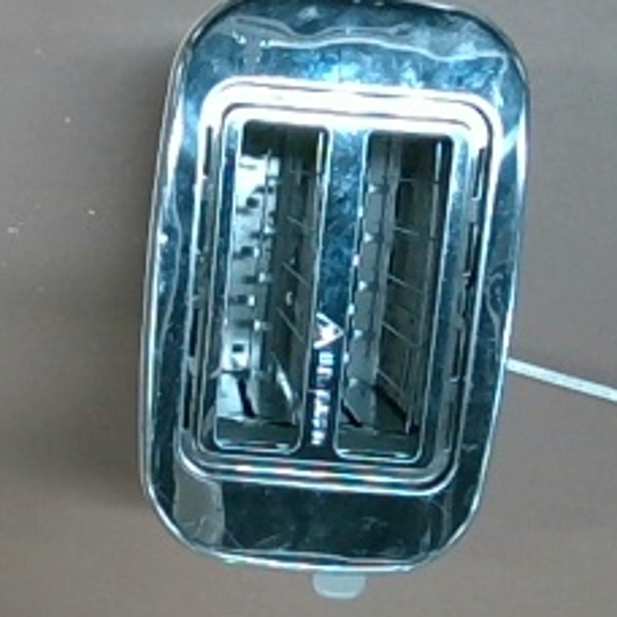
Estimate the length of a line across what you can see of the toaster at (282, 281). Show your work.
Physical size ≈ 15.5 cm
Edge pixels: (148, 272), (515, 299)
Size in pixels = √((515 − 148)² + (299 − 272)²) = 368 px
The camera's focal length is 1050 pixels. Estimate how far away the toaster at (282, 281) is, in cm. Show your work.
Depth = focal length × physical size ÷ size in pixels = 1050 × 15.5 ÷ 368 = 44.2 cm
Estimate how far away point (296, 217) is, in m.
0.496
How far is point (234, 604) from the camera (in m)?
0.653
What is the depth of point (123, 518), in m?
0.646
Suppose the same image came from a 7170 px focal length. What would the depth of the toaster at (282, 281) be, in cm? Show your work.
Depth = focal length × physical size ÷ size in pixels = 7170 × 15.5 ÷ 368 = 302.0 cm
